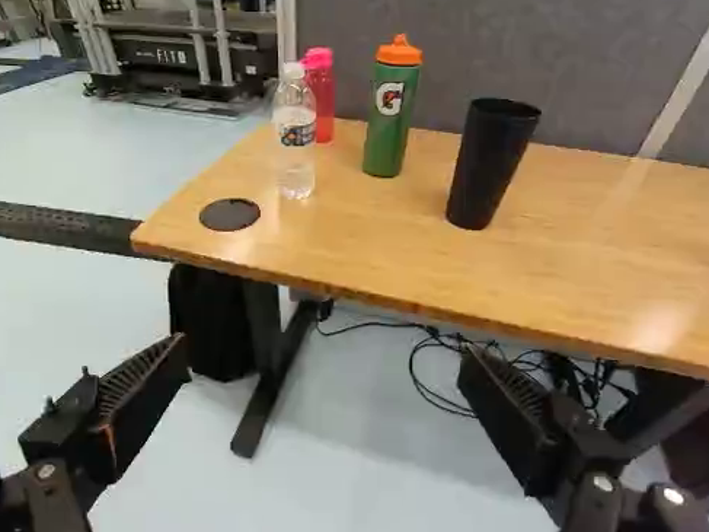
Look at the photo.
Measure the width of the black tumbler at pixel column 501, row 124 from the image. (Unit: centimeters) The black tumbler at pixel column 501, row 124: about 7.3 cm.
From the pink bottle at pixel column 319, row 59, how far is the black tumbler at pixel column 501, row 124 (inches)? My estimate is 15.7 in.
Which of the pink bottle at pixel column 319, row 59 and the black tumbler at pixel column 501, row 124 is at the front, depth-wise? The black tumbler sits closer.
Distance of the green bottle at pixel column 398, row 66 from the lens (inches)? Looks like 20.5 in.
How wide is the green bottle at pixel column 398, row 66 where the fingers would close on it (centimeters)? 6.4 cm or so.
